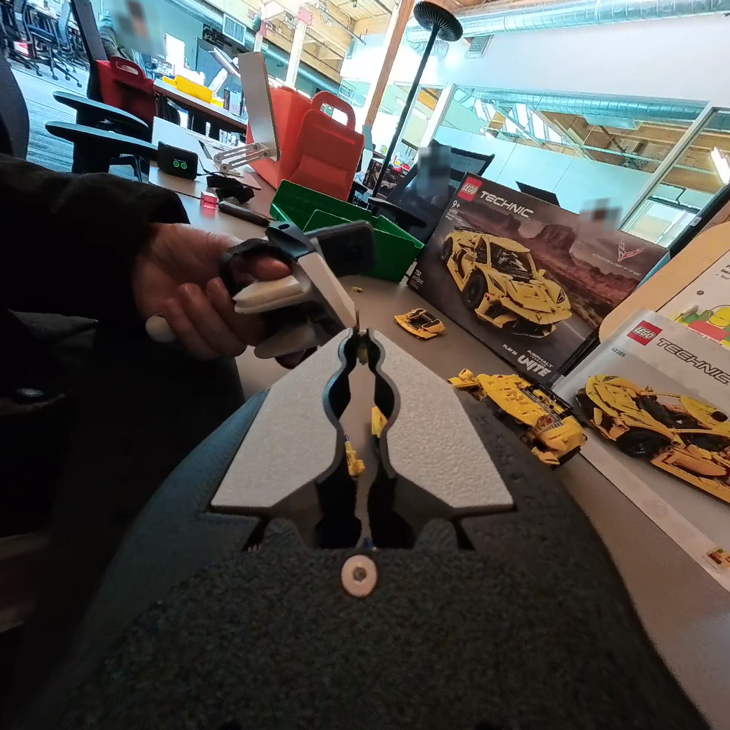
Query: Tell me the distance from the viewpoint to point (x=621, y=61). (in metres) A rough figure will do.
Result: 3.17 m or so.
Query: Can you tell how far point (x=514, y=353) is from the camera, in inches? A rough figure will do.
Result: It's roughly 23 in from the lens.
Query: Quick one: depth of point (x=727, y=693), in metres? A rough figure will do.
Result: The camera is 0.22 m from point (x=727, y=693).
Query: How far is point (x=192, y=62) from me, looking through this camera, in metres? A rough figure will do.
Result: It's 4.14 m away.
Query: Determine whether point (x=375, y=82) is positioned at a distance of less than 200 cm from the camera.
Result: no
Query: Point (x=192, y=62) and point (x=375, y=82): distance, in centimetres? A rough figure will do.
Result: Close to 251 cm.
